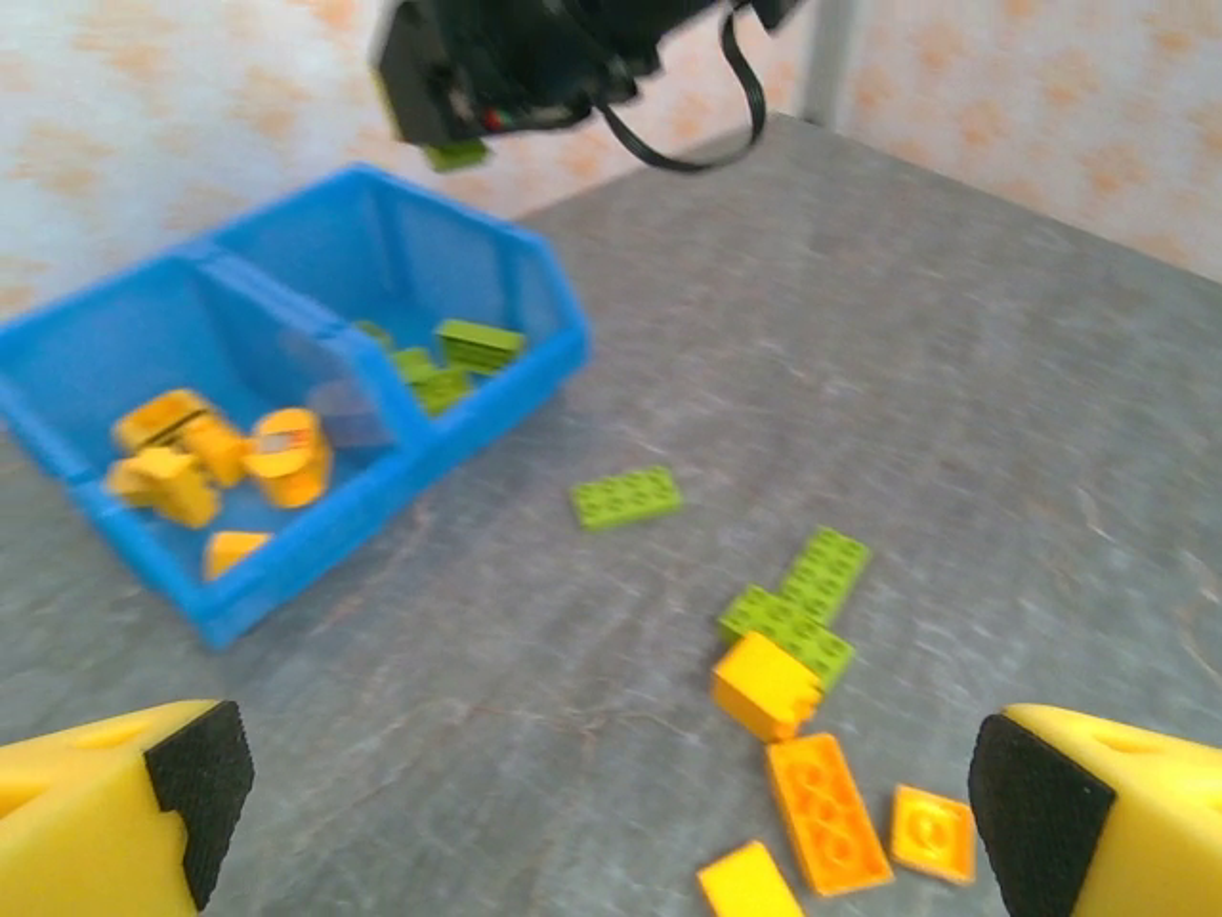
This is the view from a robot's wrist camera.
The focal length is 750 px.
**Question:** To swap the places of the green lego located at x=642, y=495 and the orange block located at x=833, y=839, which way in the image must the green lego located at x=642, y=495 move, right or left?
**Answer:** right

**Question:** From the camera's perspective, is 'to the right of the green lego located at x=642, y=495' a wrong description of where the orange block located at x=833, y=839 is?
**Answer:** no

